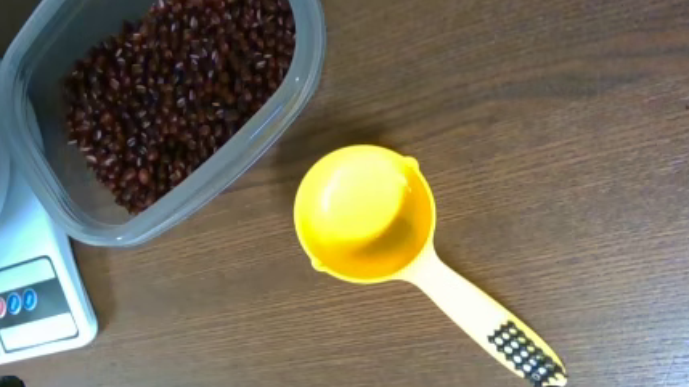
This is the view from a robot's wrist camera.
Of the spot at pixel [137, 321] and the spot at pixel [378, 40], the more remote from the camera is the spot at pixel [137, 321].
Between the spot at pixel [349, 166] and the spot at pixel [169, 339], the one that lies farther from the camera is the spot at pixel [169, 339].
The estimated depth of the spot at pixel [509, 211] from the camera is 260 millimeters.
